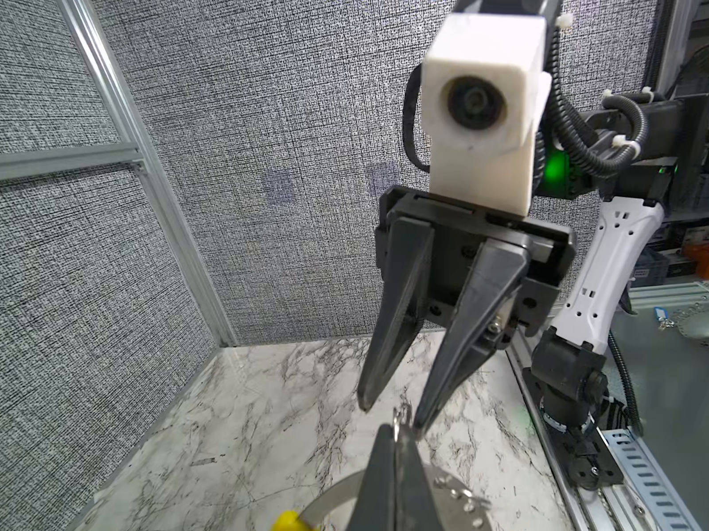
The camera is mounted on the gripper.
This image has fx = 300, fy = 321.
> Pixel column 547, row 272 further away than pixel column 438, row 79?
Yes
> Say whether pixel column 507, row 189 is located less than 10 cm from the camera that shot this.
No
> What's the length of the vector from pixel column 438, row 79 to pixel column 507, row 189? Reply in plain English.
Roughly 6.2 cm.
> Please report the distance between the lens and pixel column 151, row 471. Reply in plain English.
About 54.7 cm from the camera.
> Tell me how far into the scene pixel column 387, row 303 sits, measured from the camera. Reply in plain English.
Looks like 12.6 cm.
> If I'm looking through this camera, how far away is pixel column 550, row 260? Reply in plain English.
Looks like 13.6 cm.
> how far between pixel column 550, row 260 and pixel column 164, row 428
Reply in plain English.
Best guess: 74.0 cm.
